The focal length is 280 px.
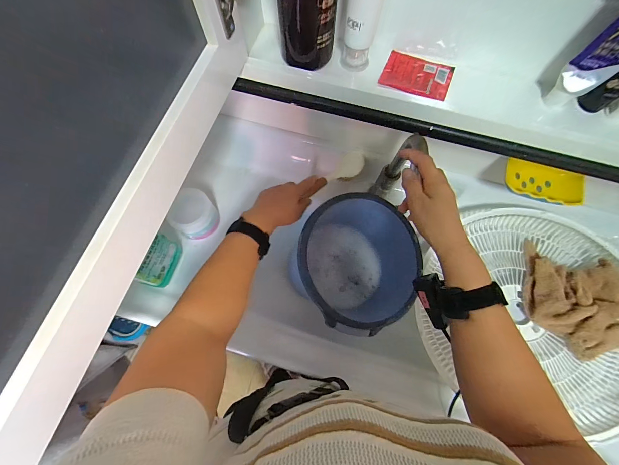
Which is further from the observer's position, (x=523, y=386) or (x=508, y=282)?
(x=508, y=282)

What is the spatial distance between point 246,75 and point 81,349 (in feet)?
1.172

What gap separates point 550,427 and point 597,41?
1.231ft

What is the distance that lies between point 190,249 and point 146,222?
0.364 meters

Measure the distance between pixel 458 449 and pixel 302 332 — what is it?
15.73 inches

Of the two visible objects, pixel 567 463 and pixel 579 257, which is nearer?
pixel 567 463

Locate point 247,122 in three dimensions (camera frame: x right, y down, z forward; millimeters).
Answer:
(-136, -240, 617)

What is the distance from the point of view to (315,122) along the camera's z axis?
0.595 meters

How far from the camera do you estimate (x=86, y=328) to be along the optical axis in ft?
0.806

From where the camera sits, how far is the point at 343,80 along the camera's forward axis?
37.9 centimetres

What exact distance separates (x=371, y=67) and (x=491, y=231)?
42.2 cm

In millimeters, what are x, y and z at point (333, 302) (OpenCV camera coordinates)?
(52, 150, 606)

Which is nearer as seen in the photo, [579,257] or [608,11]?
[608,11]

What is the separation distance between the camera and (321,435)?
0.200 metres

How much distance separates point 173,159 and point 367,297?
46.5 cm

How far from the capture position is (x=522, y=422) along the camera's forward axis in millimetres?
275

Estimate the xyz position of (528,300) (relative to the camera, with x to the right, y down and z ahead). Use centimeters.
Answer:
(40.8, 12.6, 52.9)

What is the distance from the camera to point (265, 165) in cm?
67.4

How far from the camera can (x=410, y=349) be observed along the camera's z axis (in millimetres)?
581

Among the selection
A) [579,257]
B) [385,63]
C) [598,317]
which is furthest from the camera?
[579,257]

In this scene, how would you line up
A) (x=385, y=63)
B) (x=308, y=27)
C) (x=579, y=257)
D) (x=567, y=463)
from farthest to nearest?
(x=579, y=257), (x=385, y=63), (x=308, y=27), (x=567, y=463)

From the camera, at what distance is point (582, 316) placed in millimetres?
476

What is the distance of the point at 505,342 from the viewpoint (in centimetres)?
30.2
